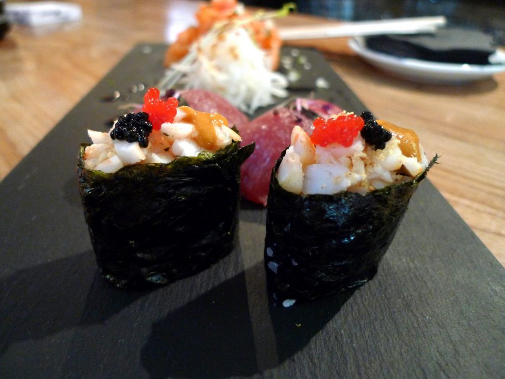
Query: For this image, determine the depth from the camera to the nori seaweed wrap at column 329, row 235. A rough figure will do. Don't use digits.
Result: Fifteen centimetres
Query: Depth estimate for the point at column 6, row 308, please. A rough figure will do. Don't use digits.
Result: Fifteen centimetres
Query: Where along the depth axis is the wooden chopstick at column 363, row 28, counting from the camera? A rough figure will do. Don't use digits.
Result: Thirty-six centimetres
